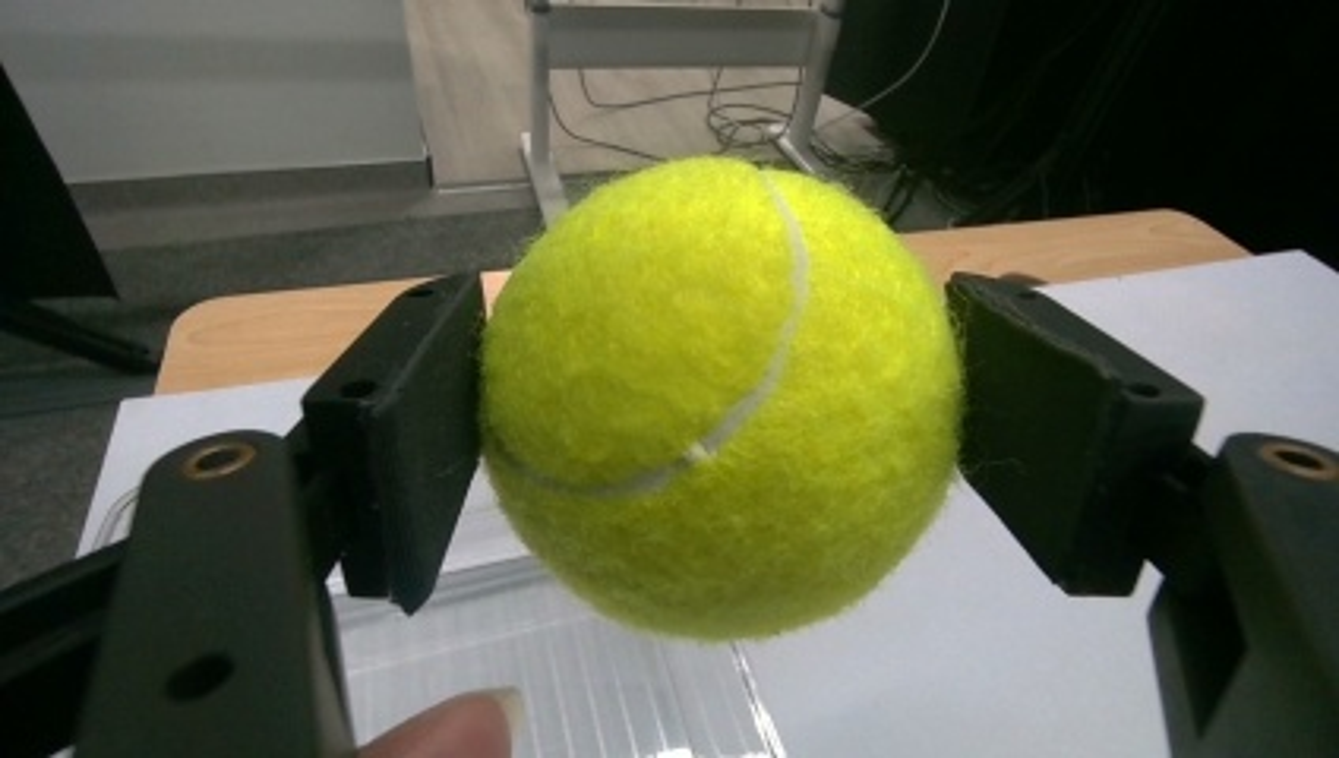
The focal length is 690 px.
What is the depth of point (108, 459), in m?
0.286
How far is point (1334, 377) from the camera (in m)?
0.436
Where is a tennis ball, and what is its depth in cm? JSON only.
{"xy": [721, 383], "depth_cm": 8.2}
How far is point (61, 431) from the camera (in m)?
1.074
